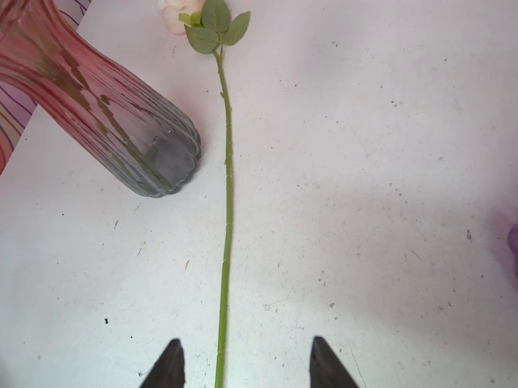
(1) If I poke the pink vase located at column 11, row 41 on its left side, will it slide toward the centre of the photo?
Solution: yes
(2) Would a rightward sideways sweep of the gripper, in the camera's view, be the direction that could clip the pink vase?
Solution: no
